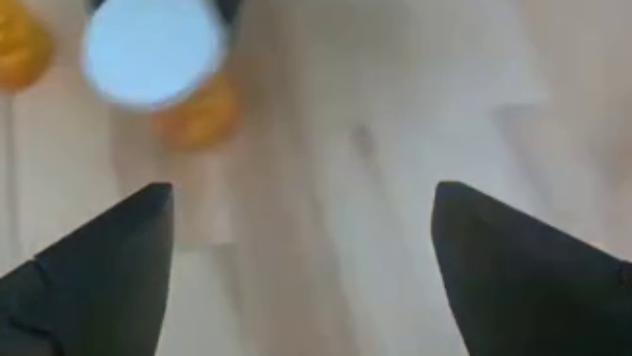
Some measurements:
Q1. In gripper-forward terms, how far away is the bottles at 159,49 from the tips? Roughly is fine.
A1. about 10 centimeters

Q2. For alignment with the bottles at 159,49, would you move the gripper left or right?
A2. left

